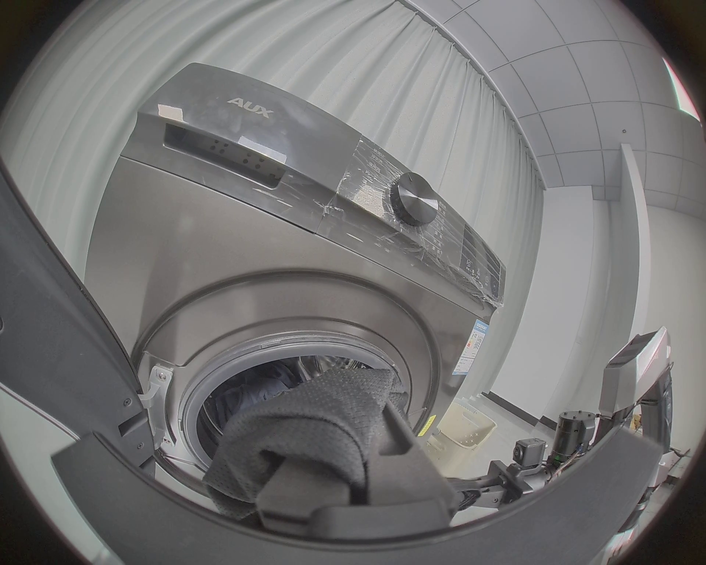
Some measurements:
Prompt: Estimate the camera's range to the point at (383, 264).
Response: 19.9 cm.

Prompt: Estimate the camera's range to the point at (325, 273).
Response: 17.8 cm.

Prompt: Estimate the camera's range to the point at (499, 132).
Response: 113.9 cm.

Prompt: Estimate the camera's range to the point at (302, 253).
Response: 16.5 cm.

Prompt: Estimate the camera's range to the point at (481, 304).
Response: 29.7 cm.

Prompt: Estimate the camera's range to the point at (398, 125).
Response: 75.6 cm.

